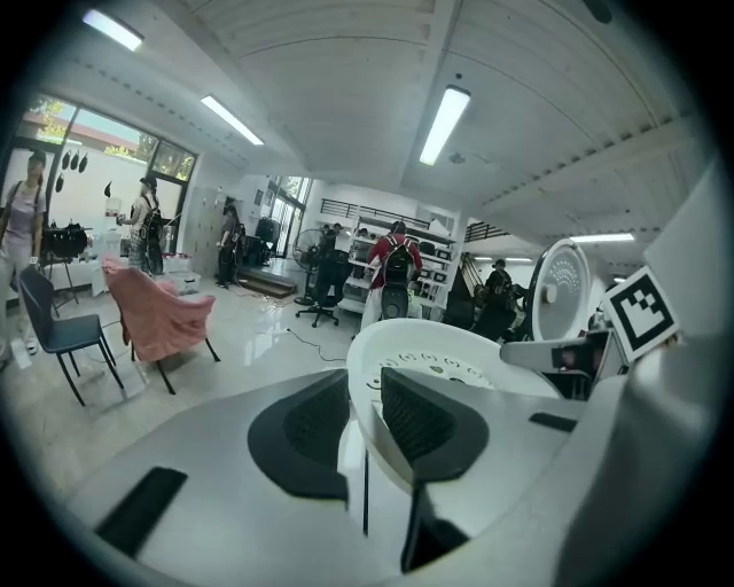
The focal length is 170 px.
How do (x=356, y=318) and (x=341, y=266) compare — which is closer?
(x=341, y=266)

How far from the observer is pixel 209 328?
1.535 meters

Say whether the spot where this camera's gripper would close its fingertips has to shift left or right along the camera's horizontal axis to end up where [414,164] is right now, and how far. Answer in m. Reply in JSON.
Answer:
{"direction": "right", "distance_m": 0.836}

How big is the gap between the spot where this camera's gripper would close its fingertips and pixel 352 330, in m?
2.539

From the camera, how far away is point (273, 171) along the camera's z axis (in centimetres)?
322.3

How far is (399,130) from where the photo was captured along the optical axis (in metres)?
1.745

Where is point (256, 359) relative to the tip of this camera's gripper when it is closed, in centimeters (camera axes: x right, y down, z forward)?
(-102.7, 63.1, 130.1)

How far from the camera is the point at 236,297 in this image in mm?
2525

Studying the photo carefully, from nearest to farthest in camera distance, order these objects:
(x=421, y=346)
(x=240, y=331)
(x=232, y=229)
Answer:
(x=421, y=346)
(x=240, y=331)
(x=232, y=229)

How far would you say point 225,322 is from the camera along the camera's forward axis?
1758mm

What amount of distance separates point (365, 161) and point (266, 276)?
3.041 metres

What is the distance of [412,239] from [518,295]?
3397mm

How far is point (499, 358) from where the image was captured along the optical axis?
165 millimetres

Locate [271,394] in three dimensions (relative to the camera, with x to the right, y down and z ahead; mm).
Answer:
(-44, 51, 69)

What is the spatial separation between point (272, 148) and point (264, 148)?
0.859 feet

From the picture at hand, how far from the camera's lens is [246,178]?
3258 millimetres

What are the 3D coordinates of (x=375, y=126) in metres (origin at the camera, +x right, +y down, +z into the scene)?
(0.149, -2.105, 1.772)

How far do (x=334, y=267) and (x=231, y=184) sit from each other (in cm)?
334.5

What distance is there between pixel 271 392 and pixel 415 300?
9.023 feet

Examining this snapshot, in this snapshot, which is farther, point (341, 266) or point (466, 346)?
point (341, 266)

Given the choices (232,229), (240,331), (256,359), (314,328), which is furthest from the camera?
(232,229)

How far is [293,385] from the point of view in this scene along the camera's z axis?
0.079m

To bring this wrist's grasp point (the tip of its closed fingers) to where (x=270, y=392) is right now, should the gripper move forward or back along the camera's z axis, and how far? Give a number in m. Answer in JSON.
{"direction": "back", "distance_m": 0.040}

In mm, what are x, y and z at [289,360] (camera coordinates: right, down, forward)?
(-738, 727, 1557)

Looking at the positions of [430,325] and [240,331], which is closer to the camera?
[430,325]

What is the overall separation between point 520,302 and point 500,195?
9.605 ft

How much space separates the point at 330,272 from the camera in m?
2.325
